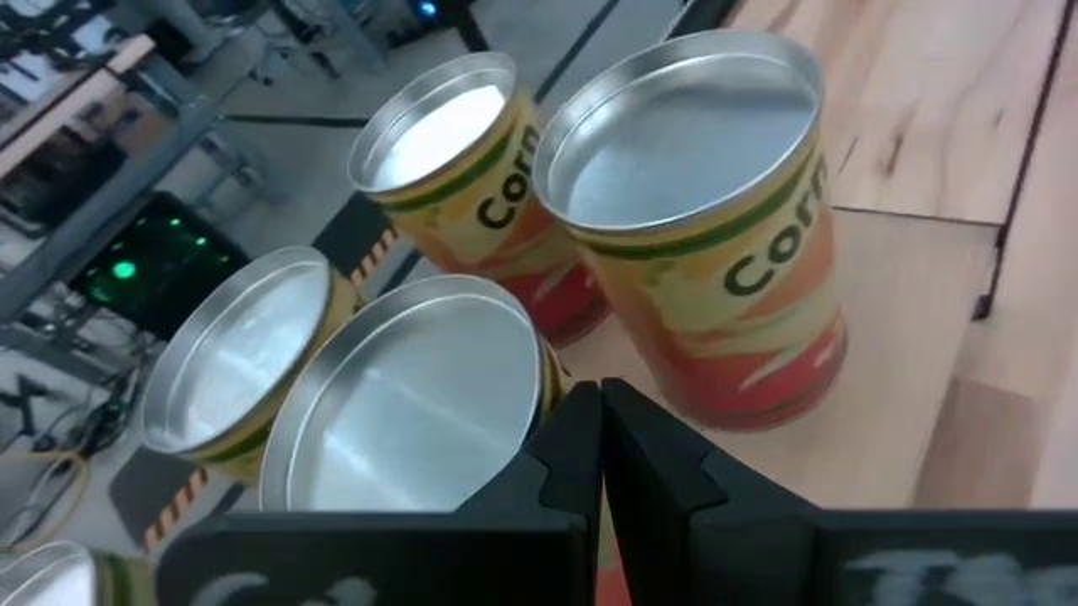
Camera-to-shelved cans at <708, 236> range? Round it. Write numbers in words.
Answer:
eleven centimetres
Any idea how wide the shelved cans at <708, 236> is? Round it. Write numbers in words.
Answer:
six centimetres
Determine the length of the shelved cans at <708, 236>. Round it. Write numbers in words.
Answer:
twelve centimetres
